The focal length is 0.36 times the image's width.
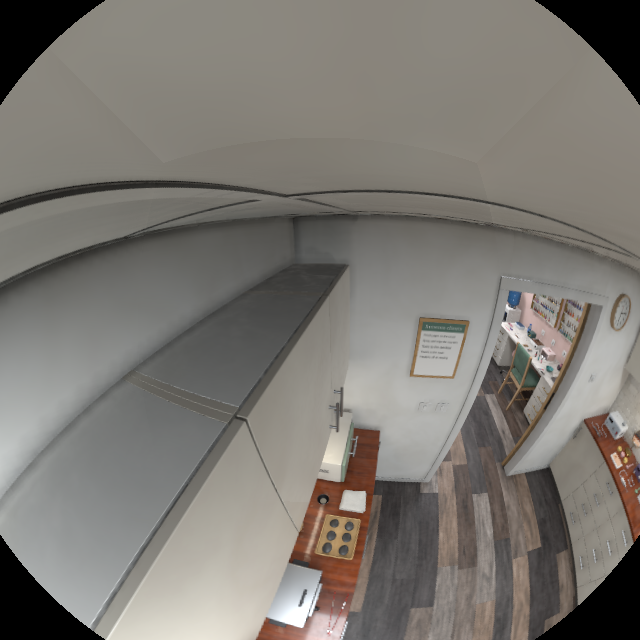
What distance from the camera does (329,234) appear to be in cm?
112.6

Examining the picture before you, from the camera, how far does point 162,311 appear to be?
1.430 ft

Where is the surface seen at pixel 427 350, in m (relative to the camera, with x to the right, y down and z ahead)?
(0.621, 0.176, 1.236)

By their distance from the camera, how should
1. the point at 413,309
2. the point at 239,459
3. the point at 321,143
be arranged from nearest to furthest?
1. the point at 321,143
2. the point at 239,459
3. the point at 413,309

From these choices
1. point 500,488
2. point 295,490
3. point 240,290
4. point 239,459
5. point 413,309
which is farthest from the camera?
point 500,488

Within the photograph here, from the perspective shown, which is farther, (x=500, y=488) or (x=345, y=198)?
(x=500, y=488)

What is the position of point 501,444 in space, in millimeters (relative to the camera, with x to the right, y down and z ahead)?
(2254, 1546, 1964)

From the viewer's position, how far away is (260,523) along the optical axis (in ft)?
0.936

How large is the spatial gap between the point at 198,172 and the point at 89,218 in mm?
93

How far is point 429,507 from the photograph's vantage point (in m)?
1.538

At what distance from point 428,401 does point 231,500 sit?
1491 mm

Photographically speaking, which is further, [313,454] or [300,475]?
[313,454]

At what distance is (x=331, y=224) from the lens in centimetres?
110.2

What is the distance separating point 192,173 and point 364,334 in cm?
127.9

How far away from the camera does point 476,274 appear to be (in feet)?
3.293

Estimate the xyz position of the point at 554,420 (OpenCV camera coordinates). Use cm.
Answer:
(209.0, 89.6, 116.2)

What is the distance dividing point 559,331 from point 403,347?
3.095 m

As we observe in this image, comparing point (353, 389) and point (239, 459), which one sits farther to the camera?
point (353, 389)

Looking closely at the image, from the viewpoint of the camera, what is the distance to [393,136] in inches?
2.26

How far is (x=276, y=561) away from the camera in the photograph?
338 millimetres

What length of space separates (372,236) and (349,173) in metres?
1.035

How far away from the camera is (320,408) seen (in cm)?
68.5

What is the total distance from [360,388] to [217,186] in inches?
59.19
